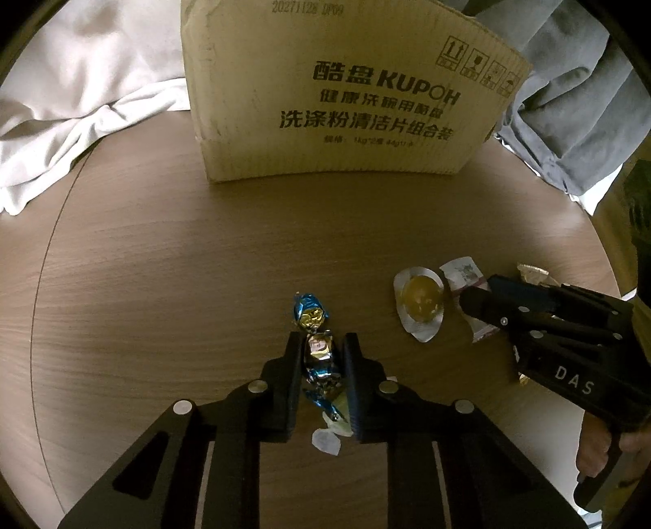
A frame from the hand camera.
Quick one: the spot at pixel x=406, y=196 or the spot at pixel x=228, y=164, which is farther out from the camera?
the spot at pixel x=406, y=196
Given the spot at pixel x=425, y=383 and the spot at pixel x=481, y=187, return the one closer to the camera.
the spot at pixel x=425, y=383
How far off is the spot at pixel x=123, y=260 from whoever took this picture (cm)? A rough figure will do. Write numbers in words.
thirteen centimetres
